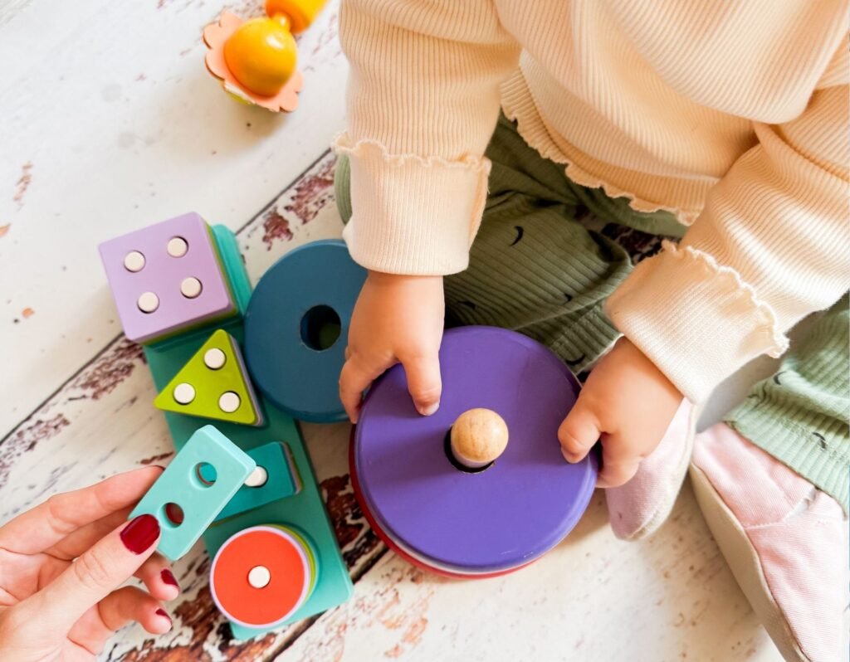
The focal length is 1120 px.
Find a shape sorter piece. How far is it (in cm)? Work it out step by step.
Position in the image: (166, 279)
Endpoints: (109, 280), (223, 275)
Apparent size = √((223 - 109)² + (280 - 275)²) = 114 px
Real size ≈ 6.3 cm
Distance from the camera = focal length × real size / apparent size = 1120 × 6.3 / 114 = 61.9 cm
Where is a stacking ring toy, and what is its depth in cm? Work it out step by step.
Position in the image: (473, 457)
Endpoints: (414, 562), (538, 343)
Apparent size = √((538 - 414)² + (562 - 343)²) = 252 px
Real size ≈ 12.5 cm
Distance from the camera = focal length × real size / apparent size = 1120 × 12.5 / 252 = 55.6 cm
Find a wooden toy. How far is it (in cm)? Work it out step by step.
Position in the image: (244, 435)
Endpoints: (142, 231), (322, 608)
Apparent size = √((322 - 142)² + (608 - 231)²) = 418 px
Real size ≈ 23.7 cm
Distance from the camera = focal length × real size / apparent size = 1120 × 23.7 / 418 = 63.5 cm
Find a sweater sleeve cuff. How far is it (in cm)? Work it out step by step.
Position in the image: (695, 319)
Endpoints: (623, 284), (778, 355)
Apparent size = √((778 - 623)² + (355 - 284)²) = 170 px
Real size ≈ 8.1 cm
Distance from the camera = focal length × real size / apparent size = 1120 × 8.1 / 170 = 53.4 cm
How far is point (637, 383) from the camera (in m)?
0.537
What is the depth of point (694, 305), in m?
0.525
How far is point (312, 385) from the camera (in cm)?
62.2
